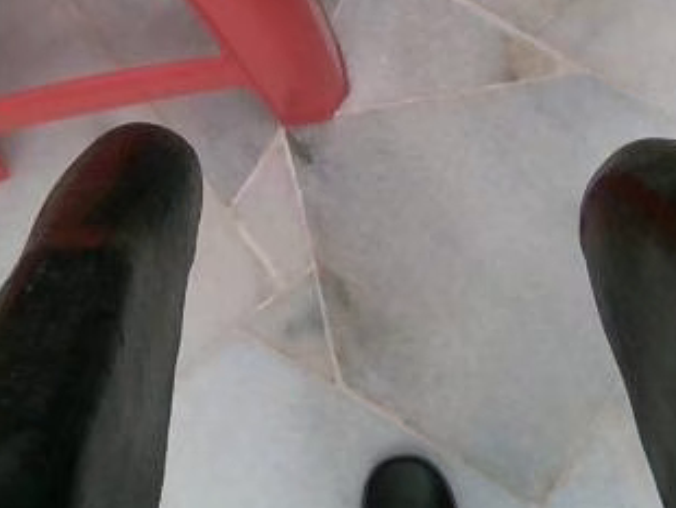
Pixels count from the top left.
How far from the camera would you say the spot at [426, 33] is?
About 0.710 meters.
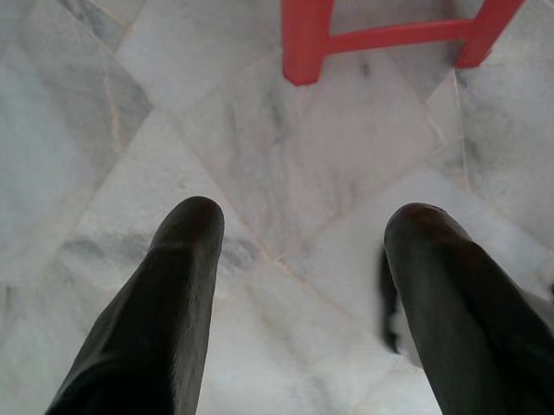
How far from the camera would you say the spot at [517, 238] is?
About 0.622 meters.
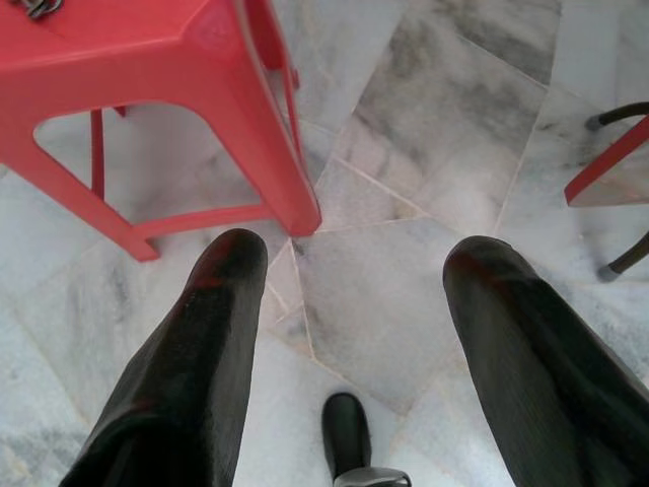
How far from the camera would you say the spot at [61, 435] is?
About 0.658 meters.
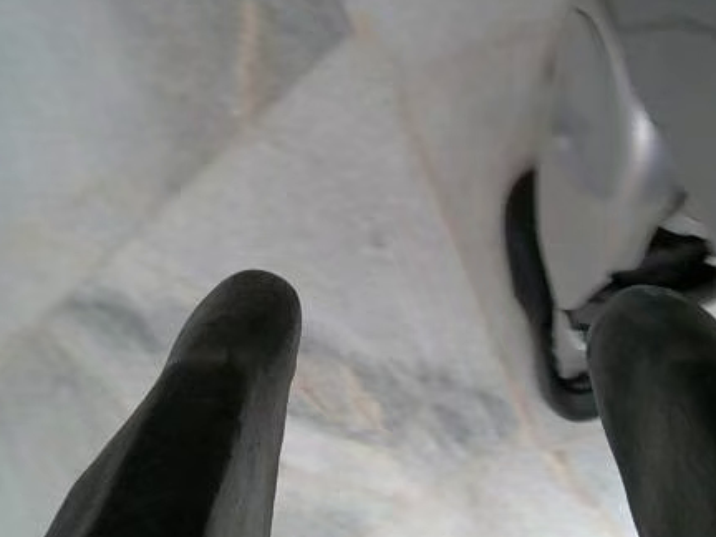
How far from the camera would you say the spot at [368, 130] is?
About 0.521 meters.
